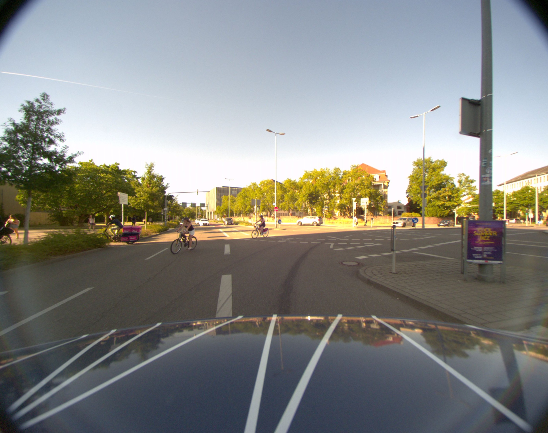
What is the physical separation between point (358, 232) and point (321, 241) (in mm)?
7256

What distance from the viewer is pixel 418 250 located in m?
8.88

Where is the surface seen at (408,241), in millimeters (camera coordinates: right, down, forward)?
(8032, 1365, 11536)

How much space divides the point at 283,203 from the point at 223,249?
213ft

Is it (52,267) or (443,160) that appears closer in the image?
(52,267)

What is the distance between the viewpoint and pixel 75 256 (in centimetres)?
834

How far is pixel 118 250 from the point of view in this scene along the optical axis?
10.6 metres

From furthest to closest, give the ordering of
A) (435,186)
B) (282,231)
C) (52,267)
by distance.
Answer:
(435,186)
(282,231)
(52,267)

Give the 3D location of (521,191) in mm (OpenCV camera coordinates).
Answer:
(95104, -10660, 74161)

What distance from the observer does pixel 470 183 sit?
57756 millimetres

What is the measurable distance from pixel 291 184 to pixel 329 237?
58.8 metres

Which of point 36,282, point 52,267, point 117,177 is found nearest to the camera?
point 36,282

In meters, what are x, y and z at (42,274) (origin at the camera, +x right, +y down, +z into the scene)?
(-7.31, 1.74, 6.05)

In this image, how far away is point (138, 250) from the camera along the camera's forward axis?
1049 cm

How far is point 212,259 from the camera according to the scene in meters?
7.69

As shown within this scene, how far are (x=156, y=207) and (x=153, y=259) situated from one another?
12556 millimetres

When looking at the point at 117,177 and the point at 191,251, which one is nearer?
the point at 191,251

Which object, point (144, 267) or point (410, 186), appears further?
point (410, 186)

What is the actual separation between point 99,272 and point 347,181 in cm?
7255

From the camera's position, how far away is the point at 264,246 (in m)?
10.9

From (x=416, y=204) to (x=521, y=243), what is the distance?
82.7m

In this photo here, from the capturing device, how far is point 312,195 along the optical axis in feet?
161

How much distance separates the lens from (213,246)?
1111 cm
